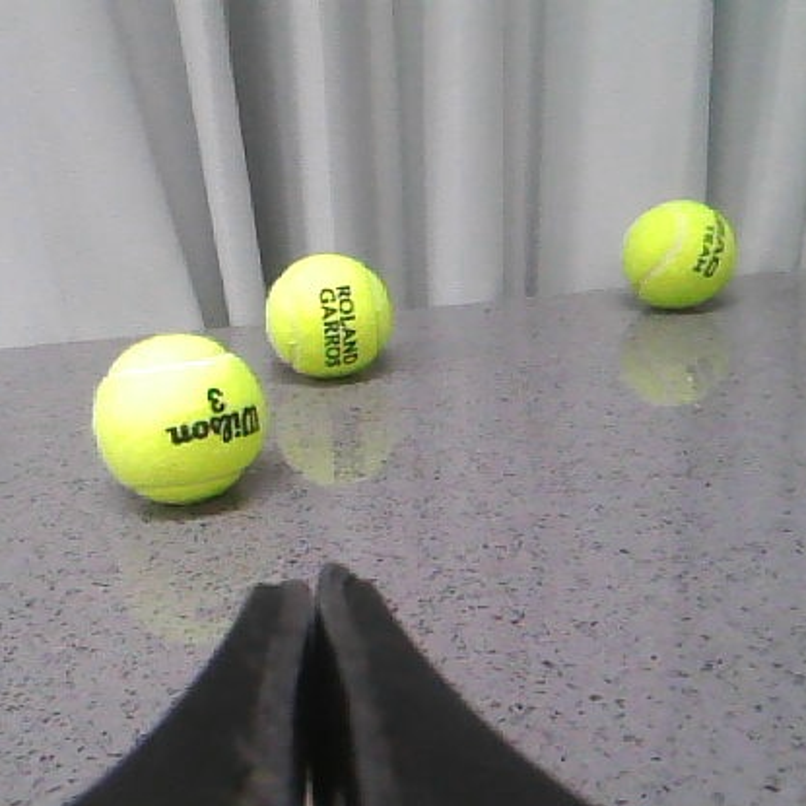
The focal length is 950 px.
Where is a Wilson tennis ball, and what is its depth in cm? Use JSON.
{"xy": [177, 403], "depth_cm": 35.3}
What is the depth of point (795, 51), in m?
0.61
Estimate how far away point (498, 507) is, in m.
0.36
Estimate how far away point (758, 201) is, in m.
0.66
